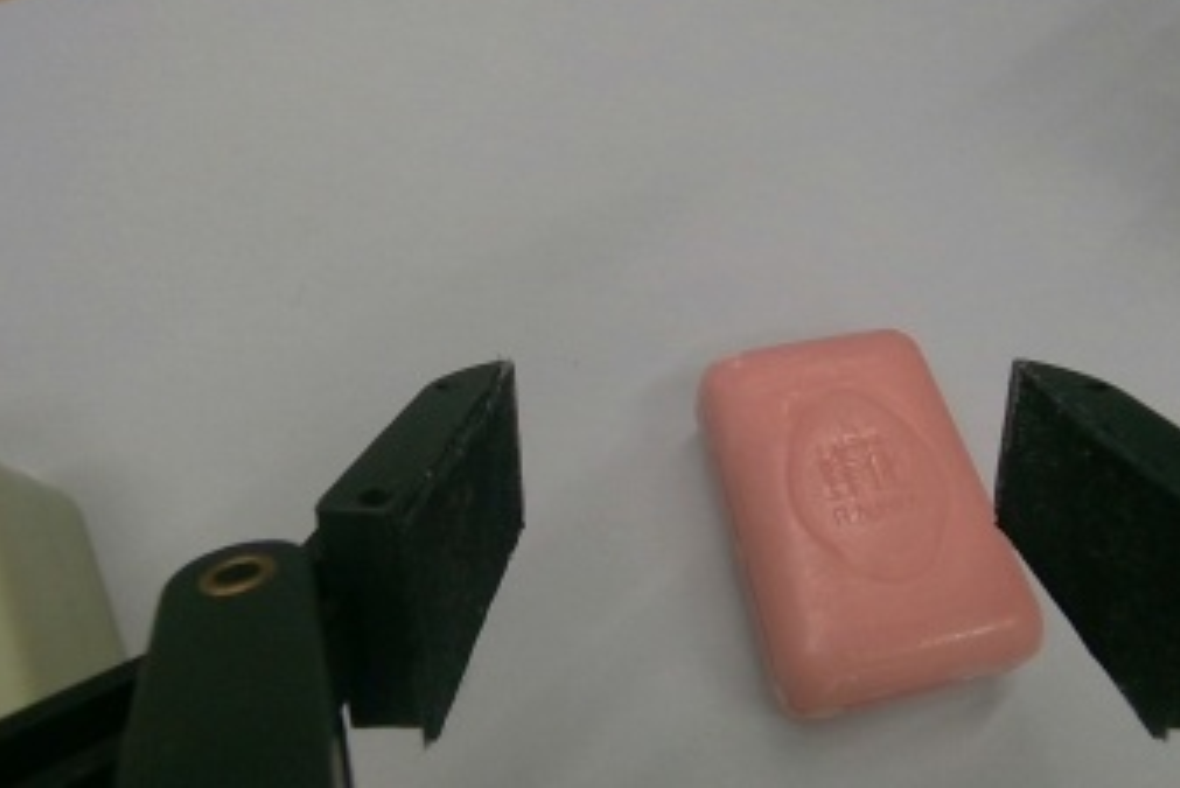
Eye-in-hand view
**Tell me the width of the pink soap bar in the real world. I need it in millimetres. No need to be exact.**
52 millimetres.

**please estimate depth for the pink soap bar
I need it in millimetres. No need to be exact.**
142 millimetres.

